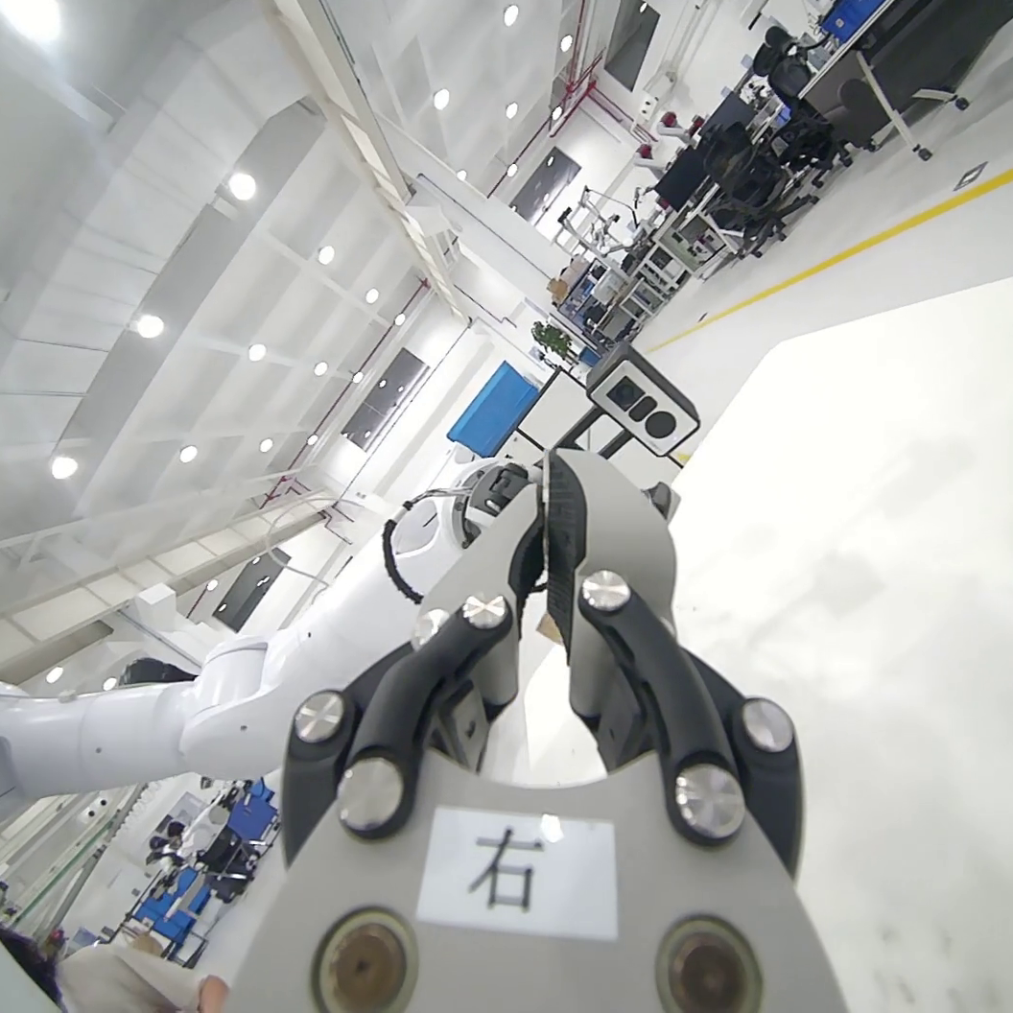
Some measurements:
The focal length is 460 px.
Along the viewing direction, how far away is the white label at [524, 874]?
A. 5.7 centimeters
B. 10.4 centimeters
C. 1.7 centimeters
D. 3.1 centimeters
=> A
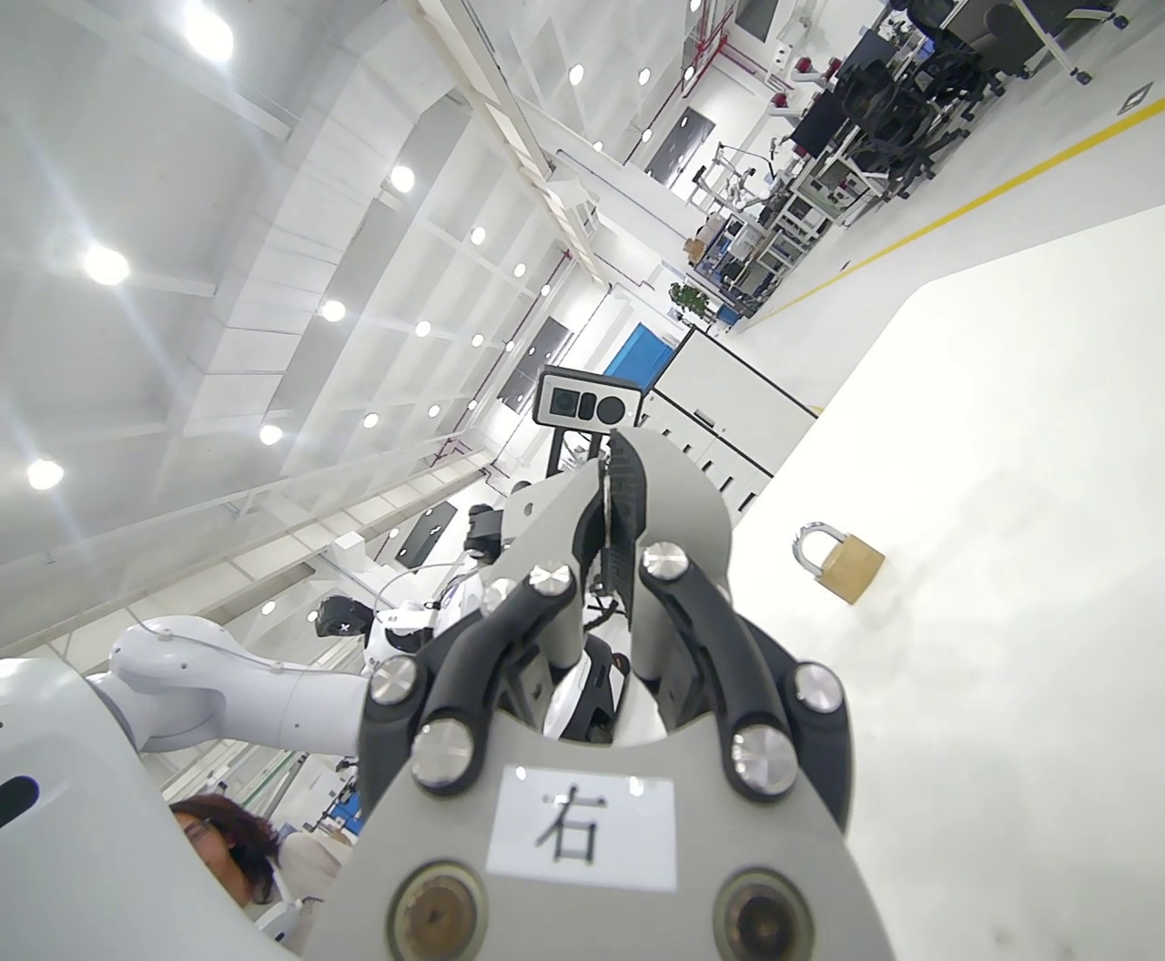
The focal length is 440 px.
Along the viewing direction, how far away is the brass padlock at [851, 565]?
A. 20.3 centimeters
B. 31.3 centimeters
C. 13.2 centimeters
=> B
